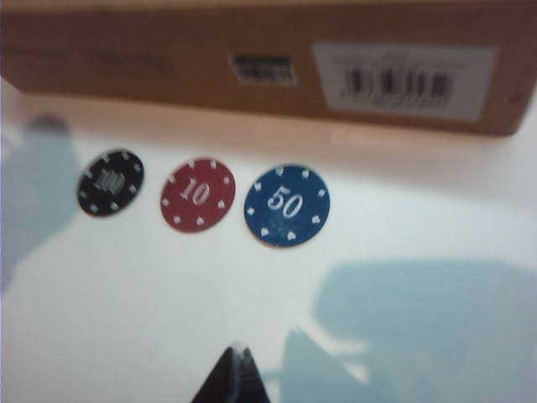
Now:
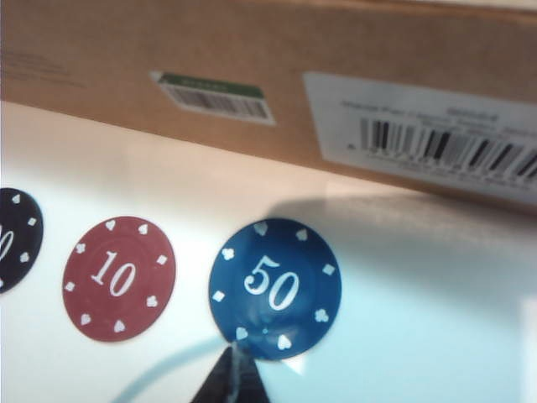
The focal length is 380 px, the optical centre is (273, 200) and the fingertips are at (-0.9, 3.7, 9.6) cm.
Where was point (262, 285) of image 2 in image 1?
[279, 203]
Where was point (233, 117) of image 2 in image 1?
[273, 84]
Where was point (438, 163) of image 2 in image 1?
[391, 97]
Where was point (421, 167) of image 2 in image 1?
[383, 103]
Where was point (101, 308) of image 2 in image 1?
[187, 212]
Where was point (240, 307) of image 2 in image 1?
[264, 217]
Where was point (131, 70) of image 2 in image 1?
[217, 57]
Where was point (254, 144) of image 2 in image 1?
[283, 106]
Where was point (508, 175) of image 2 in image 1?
[429, 98]
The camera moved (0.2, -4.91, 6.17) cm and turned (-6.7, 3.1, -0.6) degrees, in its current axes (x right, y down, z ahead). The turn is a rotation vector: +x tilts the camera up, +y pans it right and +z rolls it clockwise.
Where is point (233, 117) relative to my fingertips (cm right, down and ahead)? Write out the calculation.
Same point in image 1: (273, 84)
Lens distortion: small
With the camera's turn undone = (273, 84) rotated by (6.7, -3.1, 0.6) degrees = (253, 33)
Shift in y = 33 − 117 = -84 px
Pixels from centre = 33 − 200 = -167 px
Depth = (focal length × move down − pixels from centre × move ahead) ÷ shift = (380 × (-4.91) − (-167) × 6.17) ÷ (-84) = (-1865.8 − (-1030.39)) ÷ (-84) = -835.41 ÷ (-84) = 9.9 cm
Right of the camera = (x − centre x) × depth ÷ focal length = (233 − 273) × 9.9 ÷ 380 = -1.0 cm
Down from the camera = (y − centre y) × depth ÷ focal length = (117 − 200) × 9.9 ÷ 380 = -2.2 cm
From the fingertips = (right, down, depth) − fingertips = (-1.0, -2.2, 9.9) − (-0.9, 3.7, 9.6) = (-0.1, -5.9, 0.3) cm
Between the fingers? no
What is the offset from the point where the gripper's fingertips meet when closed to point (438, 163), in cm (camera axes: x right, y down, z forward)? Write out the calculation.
Same point in image 1: (391, 97)
Lens distortion: small
With the camera's turn undone = (391, 97) rotated by (6.7, -3.1, 0.6) degrees = (374, 51)
Shift in y = 51 − 163 = -112 px
Pixels from centre = 51 − 200 = -149 px
Depth = (focal length × move down − pixels from centre × move ahead) ÷ shift = (380 × (-4.91) − (-149) × 6.17) ÷ (-112) = (-1865.8 − (-919.33)) ÷ (-112) = -946.47 ÷ (-112) = 8.5 cm
Right of the camera = (x − centre x) × depth ÷ focal length = (438 − 273) × 8.5 ÷ 380 = 3.7 cm
Down from the camera = (y − centre y) × depth ÷ focal length = (163 − 200) × 8.5 ÷ 380 = -0.8 cm
From the fingertips = (right, down, depth) − fingertips = (3.7, -0.8, 8.5) − (-0.9, 3.7, 9.6) = (4.6, -4.5, -1.1) cm
Between the fingers? no
